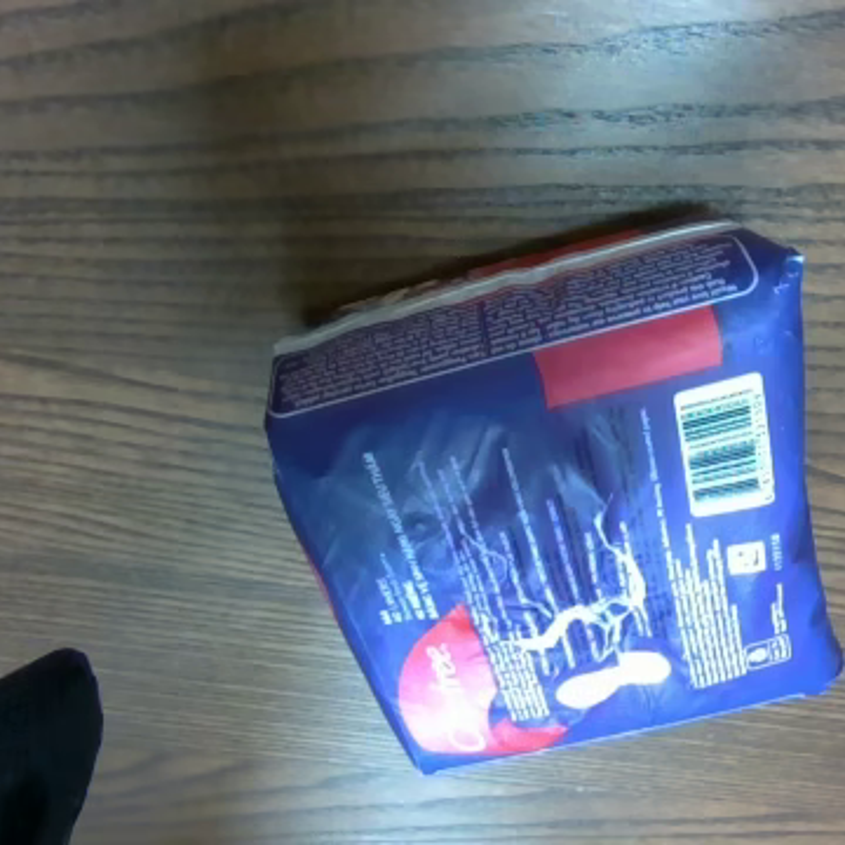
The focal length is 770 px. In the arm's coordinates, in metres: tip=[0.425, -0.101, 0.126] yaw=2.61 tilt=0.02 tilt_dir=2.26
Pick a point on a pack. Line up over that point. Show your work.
Pack: at (533, 421)
Going straight down, the gripper lands at: (470, 428)
Offset right in the picture ≈ 0.013 m
Offset up in the picture ≈ 0.001 m
Picture right, in the arm's axes = (cos(yaw), sin(yaw)) = (cos(2.61), sin(2.61)) = (-0.862, 0.507)
Picture up, in the arm's axes = (-sin(yaw), cos(yaw)) = (-0.507, -0.862)
Move = offset right × picture right + offset up × picture up = 0.013 × (-0.862, 0.507) + 0.001 × (-0.507, -0.862) = (-0.012, 0.006) m
New position = tip + move = (0.425, -0.101) + (-0.012, 0.006) = (0.413, -0.095) m
Length of the move = √((-0.012)² + 0.006²) = 0.013 m
Lined up to begin with (within 0.02 m)? 0.013 < 0.02, so yes
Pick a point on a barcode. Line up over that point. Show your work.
Barcode: at (721, 409)
Going straight down, the gripper lands at: (470, 428)
Offset right in the picture ≈ 0.052 m
Offset up in the picture ≈ 0.004 m
Picture right, in the arm's axes = (cos(yaw), sin(yaw)) = (cos(2.61), sin(2.61)) = (-0.862, 0.507)
Picture up, in the arm's axes = (-sin(yaw), cos(yaw)) = (-0.507, -0.862)
Move = offset right × picture right + offset up × picture up = 0.052 × (-0.862, 0.507) + 0.004 × (-0.507, -0.862) = (-0.047, 0.023) m
New position = tip + move = (0.425, -0.101) + (-0.047, 0.023) = (0.378, -0.078) m
Length of the move = √((-0.047)² + 0.023²) = 0.052 m
Lined up to begin with (within 0.02 m)? 0.052 ≥ 0.02, so no
